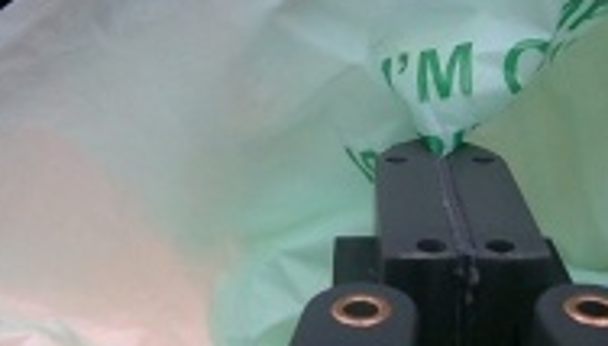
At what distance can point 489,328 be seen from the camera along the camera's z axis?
8.1cm

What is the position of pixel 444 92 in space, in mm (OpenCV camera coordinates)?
(24, -14, 117)

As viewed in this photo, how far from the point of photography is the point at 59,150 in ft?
0.421

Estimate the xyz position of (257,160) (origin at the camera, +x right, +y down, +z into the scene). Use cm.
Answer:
(-0.8, -0.2, 12.4)

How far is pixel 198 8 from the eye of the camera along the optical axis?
12.5 centimetres

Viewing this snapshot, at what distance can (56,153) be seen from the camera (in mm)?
128

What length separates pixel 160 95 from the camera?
126 millimetres

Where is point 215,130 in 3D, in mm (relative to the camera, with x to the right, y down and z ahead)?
(-15, -7, 125)

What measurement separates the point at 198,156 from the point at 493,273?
0.062 m

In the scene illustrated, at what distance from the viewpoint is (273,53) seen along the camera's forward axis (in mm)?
123

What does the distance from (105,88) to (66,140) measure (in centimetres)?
1.1

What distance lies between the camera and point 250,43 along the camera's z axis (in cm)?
12.4

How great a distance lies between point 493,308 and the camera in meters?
0.081

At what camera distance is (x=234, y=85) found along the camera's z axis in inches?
4.89
